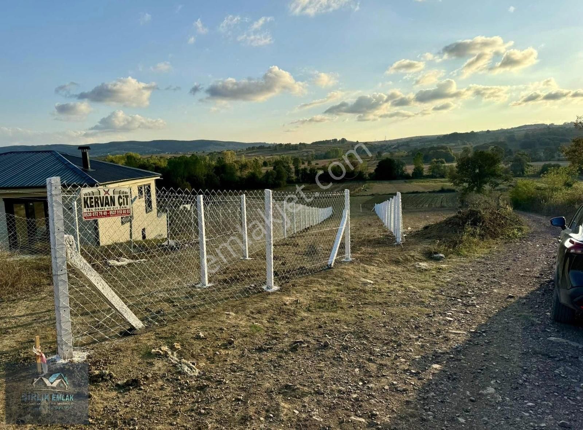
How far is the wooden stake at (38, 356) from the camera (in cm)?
316.6
